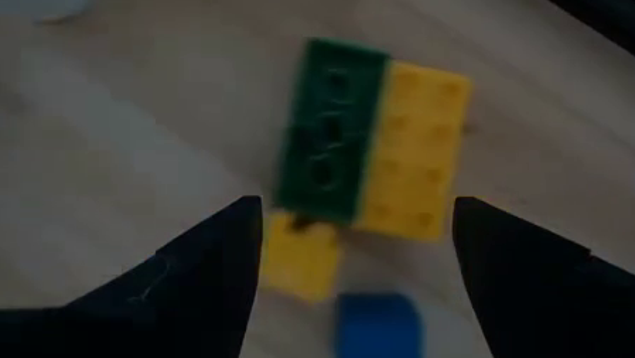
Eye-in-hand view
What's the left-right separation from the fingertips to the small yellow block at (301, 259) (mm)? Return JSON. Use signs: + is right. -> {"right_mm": -16}
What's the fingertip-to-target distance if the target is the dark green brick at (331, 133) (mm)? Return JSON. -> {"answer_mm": 65}
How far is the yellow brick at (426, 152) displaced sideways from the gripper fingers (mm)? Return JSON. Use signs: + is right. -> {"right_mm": 30}
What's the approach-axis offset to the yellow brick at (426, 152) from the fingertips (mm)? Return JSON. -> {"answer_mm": 62}
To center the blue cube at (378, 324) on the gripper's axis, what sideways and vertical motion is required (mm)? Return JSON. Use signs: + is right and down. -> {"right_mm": 11, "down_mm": 64}
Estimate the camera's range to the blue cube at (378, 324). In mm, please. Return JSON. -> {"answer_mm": 162}
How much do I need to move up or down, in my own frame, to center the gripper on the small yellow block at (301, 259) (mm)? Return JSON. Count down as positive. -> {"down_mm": 41}
